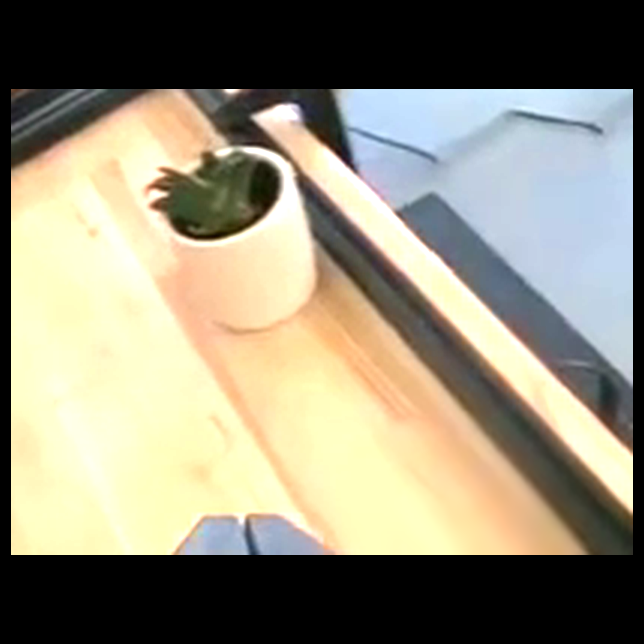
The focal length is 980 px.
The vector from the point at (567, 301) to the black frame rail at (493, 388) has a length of 1187 mm.
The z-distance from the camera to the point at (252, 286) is 538 mm.
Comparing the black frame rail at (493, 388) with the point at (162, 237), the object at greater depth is the point at (162, 237).
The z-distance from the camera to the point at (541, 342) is 936 mm.
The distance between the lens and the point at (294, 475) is 497 mm.
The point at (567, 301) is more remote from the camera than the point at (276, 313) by 1081 mm.
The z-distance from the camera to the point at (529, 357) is 509 mm.
